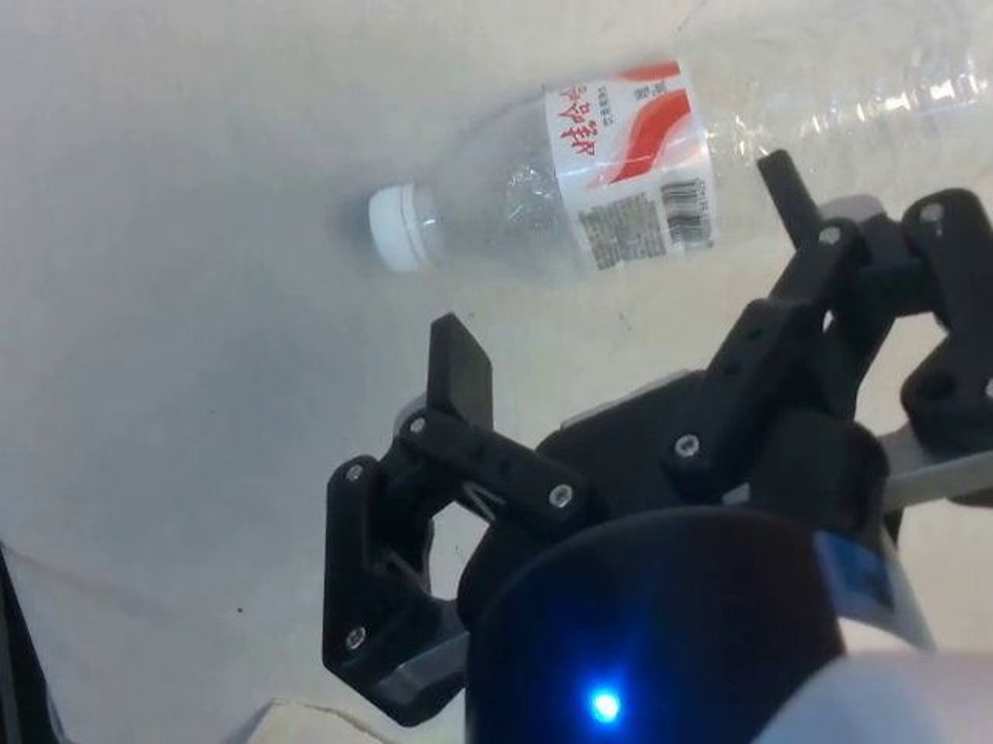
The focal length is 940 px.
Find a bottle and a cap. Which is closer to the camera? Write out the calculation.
Bottle: pixel (622, 169), depth ≈ 30.3 cm
Cap: pixel (394, 223), depth ≈ 33.8 cm
Depths: 30.3 < 33.8
Closer to the camera: bottle
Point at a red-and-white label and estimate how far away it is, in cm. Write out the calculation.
Pixel: (626, 132)
Opposite edges: (614, 78), (654, 256)
Apparent size = sqrt((654 - 614)^2 + (256 - 78)^2) = 182 px
Physical size ≈ 6.1 cm
Depth = focal length * physical size / apparent size = 940 * 6.1 / 182 = 31.5 cm
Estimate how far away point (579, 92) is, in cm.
32.0
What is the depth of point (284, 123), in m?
0.356
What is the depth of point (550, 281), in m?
0.399
